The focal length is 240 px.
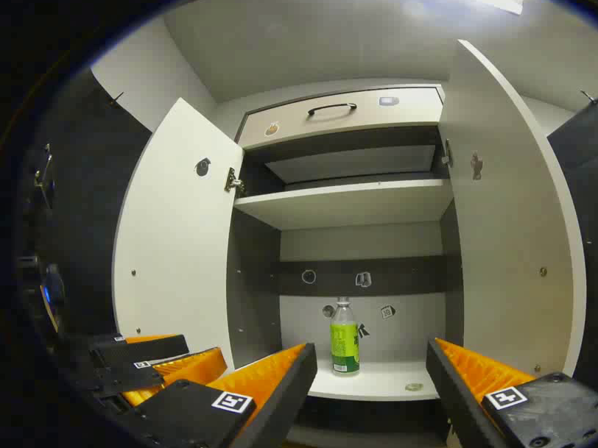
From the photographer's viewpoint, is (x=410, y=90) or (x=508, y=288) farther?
(x=410, y=90)

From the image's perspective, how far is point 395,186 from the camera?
1.327ft

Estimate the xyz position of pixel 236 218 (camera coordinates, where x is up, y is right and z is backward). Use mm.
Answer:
(17, -155, -566)

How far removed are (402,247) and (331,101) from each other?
1.625 feet

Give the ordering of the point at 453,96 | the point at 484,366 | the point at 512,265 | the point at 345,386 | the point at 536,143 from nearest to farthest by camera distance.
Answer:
1. the point at 484,366
2. the point at 536,143
3. the point at 512,265
4. the point at 453,96
5. the point at 345,386

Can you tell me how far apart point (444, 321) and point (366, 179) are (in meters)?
0.542

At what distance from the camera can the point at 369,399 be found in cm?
31.3

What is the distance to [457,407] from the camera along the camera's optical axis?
0.052m

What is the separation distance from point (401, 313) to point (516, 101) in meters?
0.622

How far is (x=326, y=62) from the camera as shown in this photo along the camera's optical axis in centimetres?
138.0

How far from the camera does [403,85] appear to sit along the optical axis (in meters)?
0.471

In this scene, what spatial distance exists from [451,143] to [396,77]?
1.654 m

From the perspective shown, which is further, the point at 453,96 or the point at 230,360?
the point at 230,360

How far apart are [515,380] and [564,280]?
0.299 feet

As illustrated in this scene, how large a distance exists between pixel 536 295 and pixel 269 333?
0.664 meters

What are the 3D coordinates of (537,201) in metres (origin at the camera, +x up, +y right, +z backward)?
(0.025, 0.174, -0.107)

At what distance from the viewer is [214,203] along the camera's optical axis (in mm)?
471

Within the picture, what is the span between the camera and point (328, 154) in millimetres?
598

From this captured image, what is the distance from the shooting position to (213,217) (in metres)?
0.466

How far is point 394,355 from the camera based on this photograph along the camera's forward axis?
53.1 centimetres

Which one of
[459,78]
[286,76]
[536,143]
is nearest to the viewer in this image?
[536,143]

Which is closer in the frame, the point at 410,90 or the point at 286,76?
the point at 410,90

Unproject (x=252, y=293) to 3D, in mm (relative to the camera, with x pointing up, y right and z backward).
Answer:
(-202, -131, -587)
